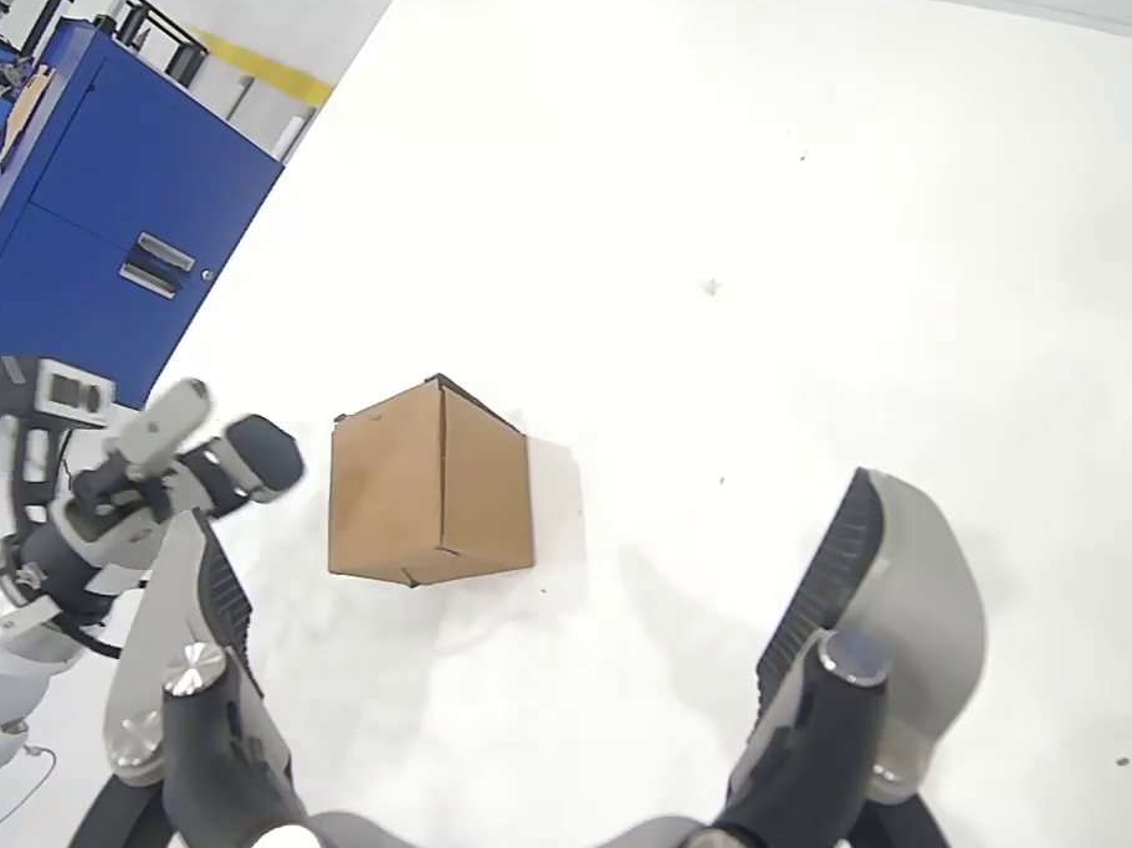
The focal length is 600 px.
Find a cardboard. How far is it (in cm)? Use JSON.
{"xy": [425, 471], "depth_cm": 28.7}
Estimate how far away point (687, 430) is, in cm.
30.1
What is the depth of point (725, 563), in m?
0.274
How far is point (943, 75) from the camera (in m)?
0.274
